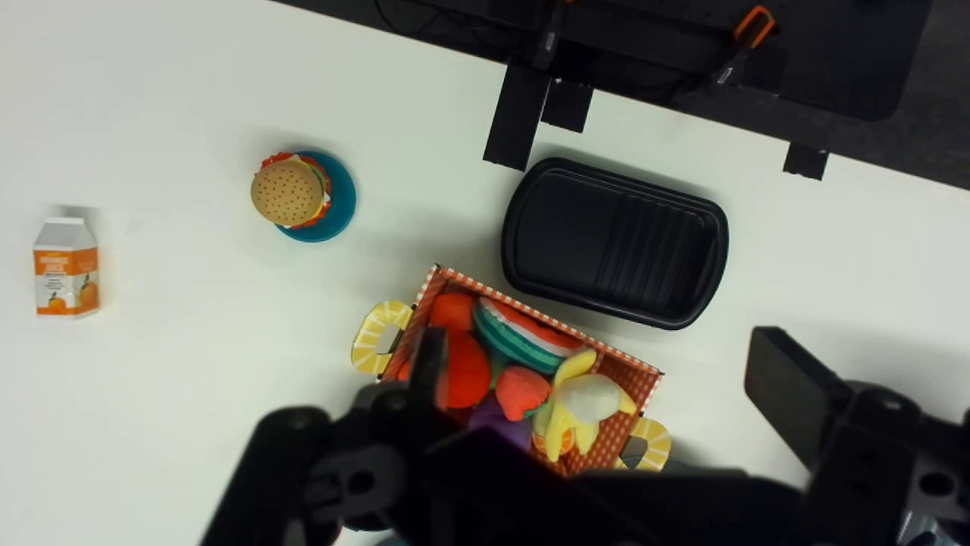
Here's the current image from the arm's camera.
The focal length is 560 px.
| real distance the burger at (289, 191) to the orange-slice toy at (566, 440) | 38.8cm. |
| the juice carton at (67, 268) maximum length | 10.7cm. |
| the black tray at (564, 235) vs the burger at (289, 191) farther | The black tray. |
